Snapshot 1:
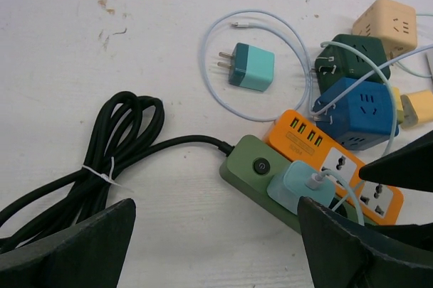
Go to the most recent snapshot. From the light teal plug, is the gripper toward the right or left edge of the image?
left
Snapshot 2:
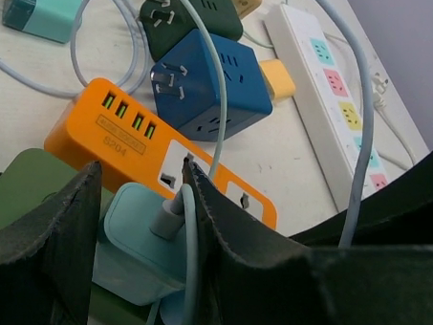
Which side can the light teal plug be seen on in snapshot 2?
left
